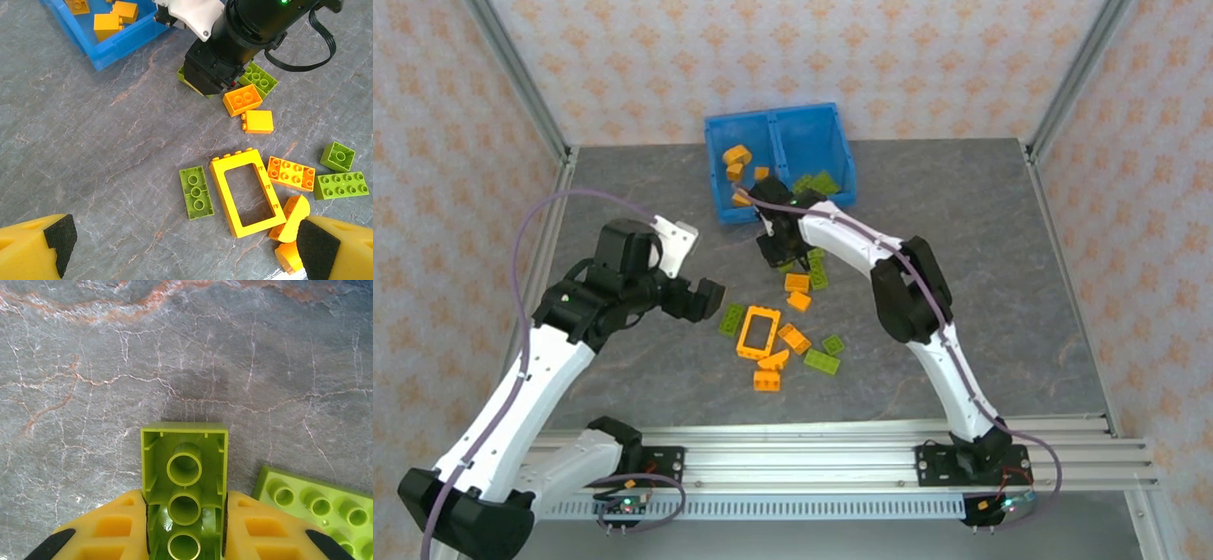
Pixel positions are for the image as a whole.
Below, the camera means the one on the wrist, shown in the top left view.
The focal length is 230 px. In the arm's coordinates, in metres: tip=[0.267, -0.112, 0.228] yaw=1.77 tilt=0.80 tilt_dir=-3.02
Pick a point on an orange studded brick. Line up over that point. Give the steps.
Orange studded brick: at (290, 173)
Spot straight below the gripper: (176, 224)
Error right in the picture: about 0.153 m
Error up in the picture: about 0.063 m
Picture right, in the arm's axes = (cos(yaw), sin(yaw)) = (cos(1.77), sin(1.77)) = (-0.198, 0.980)
Picture up, in the arm's axes = (-sin(yaw), cos(yaw)) = (-0.980, -0.198)
Move = error right * picture right + error up * picture up = 0.153 * (-0.198, 0.980) + 0.063 * (-0.980, -0.198) = (-0.092, 0.137) m
New position = tip + move = (0.267, -0.112) + (-0.092, 0.137) = (0.175, 0.025) m
Distance to move = sqrt((-0.092)^2 + 0.137^2) = 0.165 m
Lined up to begin with (within 0.02 m)? 0.165 >= 0.02, so no
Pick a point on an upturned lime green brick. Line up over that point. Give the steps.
Upturned lime green brick: at (196, 191)
Spot straight below the gripper: (176, 224)
Error right in the picture: about 0.025 m
Error up in the picture: about 0.040 m
Picture right, in the arm's axes = (cos(yaw), sin(yaw)) = (cos(1.77), sin(1.77)) = (-0.198, 0.980)
Picture up, in the arm's axes = (-sin(yaw), cos(yaw)) = (-0.980, -0.198)
Move = error right * picture right + error up * picture up = 0.025 * (-0.198, 0.980) + 0.040 * (-0.980, -0.198) = (-0.044, 0.017) m
New position = tip + move = (0.267, -0.112) + (-0.044, 0.017) = (0.223, -0.095) m
Distance to move = sqrt((-0.044)^2 + 0.017^2) = 0.047 m
Lined up to begin with (within 0.02 m)? 0.047 >= 0.02, so no
